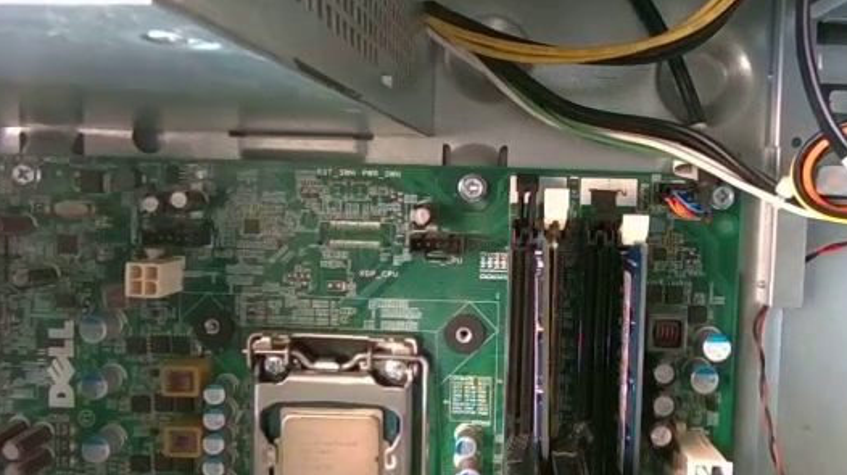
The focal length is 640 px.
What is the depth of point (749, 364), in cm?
19.5
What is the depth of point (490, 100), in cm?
19.4
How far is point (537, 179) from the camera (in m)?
0.18
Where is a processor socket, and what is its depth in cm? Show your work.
Pixel: (332, 454)
Endpoints: (276, 463), (384, 463)
Apparent size = 384 - 276 = 108 px
Real size: about 3.2 cm
Depth = focal length * real size / apparent size = 640 * 3.2 / 108 = 19.0 cm
